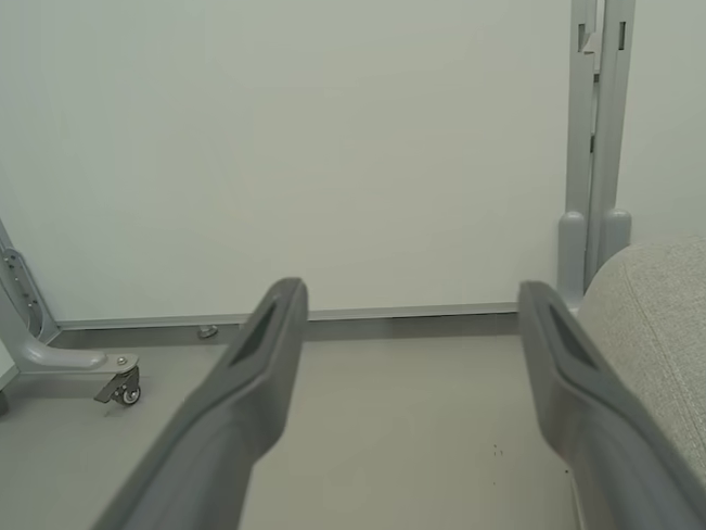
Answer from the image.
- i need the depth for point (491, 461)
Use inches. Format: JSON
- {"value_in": 27.4}
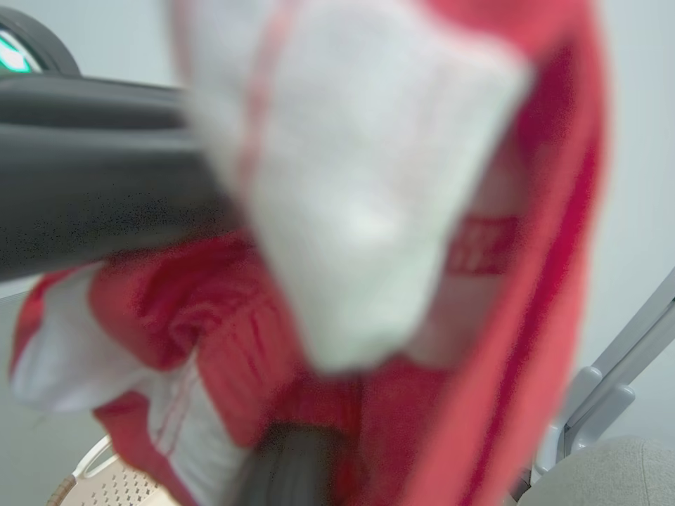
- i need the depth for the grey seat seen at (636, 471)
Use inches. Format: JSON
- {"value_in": 13.9}
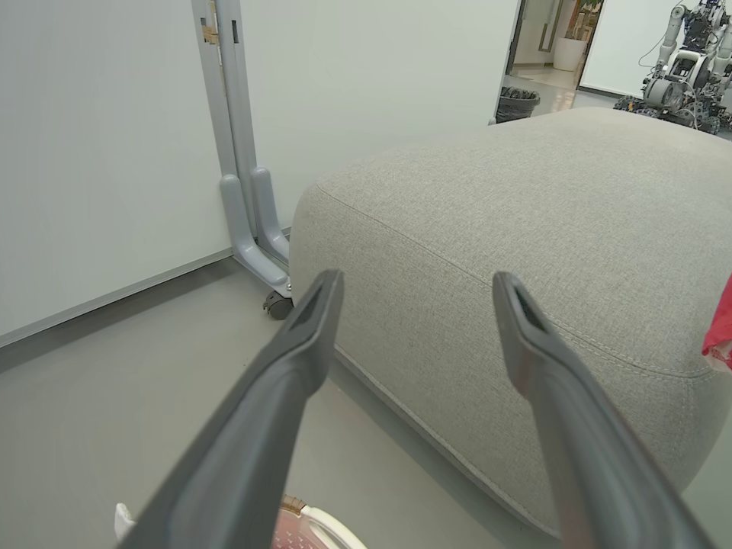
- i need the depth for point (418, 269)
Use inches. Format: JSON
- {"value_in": 15.4}
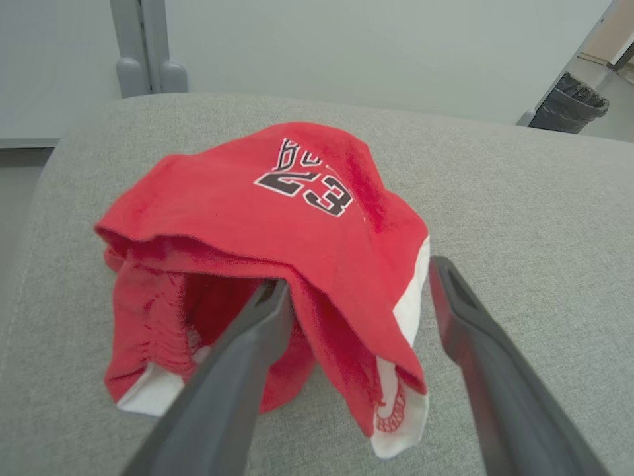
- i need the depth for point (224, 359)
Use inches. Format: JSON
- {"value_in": 2.9}
